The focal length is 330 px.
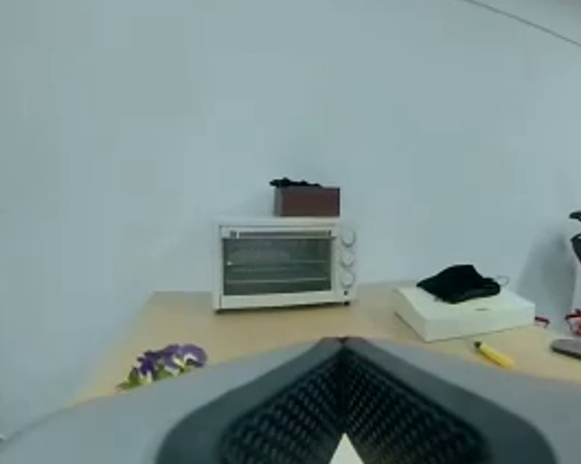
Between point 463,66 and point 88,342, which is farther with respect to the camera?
point 463,66

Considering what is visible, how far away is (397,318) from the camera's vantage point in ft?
2.88

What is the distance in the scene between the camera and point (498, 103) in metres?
1.33

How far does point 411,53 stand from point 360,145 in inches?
19.41

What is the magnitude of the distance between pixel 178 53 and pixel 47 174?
626 millimetres

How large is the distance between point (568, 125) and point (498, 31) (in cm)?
70.7

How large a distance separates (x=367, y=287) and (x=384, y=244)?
0.20 metres

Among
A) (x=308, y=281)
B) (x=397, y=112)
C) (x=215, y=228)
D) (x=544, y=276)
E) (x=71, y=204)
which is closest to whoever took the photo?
(x=215, y=228)

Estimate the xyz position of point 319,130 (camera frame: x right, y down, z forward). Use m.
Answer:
(0.103, -0.379, 1.186)

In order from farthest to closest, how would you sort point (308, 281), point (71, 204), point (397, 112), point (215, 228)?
1. point (397, 112)
2. point (71, 204)
3. point (308, 281)
4. point (215, 228)

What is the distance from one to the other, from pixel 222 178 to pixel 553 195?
5.479ft

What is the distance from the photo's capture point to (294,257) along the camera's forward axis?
954 mm

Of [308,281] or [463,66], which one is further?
[463,66]

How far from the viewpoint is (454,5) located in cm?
124.1

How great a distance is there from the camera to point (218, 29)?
1.08 meters

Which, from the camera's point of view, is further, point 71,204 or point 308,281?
point 71,204

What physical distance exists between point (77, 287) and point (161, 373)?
94.0cm

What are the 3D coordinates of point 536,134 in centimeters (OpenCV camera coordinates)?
(127.2, -47.9, 138.9)

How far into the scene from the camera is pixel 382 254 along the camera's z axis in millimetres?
1280

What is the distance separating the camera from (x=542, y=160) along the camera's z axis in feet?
4.63

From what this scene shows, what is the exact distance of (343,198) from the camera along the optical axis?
1.23 meters

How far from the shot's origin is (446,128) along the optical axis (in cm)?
128.3

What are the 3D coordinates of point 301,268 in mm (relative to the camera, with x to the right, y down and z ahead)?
(31, 105, 961)
